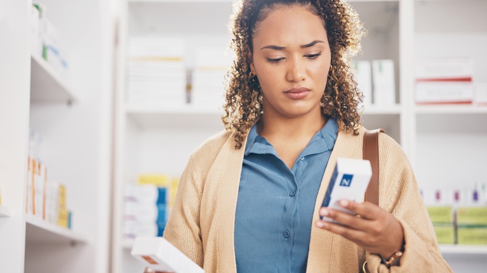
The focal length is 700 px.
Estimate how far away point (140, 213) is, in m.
2.842
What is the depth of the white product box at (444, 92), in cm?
286.5
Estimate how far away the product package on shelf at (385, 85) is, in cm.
286.5
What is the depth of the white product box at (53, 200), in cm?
234.6
